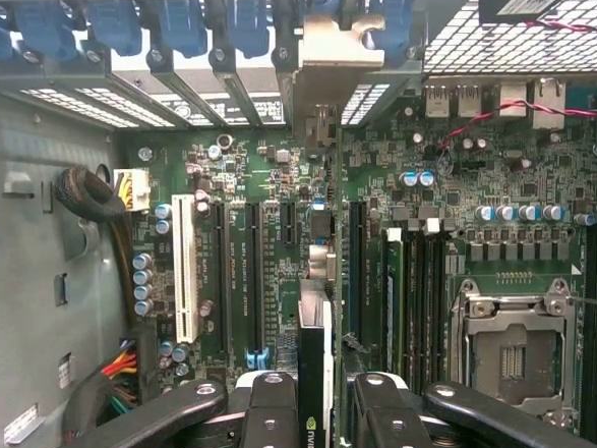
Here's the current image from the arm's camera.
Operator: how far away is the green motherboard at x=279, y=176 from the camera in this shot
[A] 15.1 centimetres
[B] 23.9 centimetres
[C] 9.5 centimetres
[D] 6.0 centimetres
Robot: [B]
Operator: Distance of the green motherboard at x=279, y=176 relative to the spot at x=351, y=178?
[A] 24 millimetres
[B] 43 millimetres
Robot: [B]
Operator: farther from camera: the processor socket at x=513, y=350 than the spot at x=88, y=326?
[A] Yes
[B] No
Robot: [A]
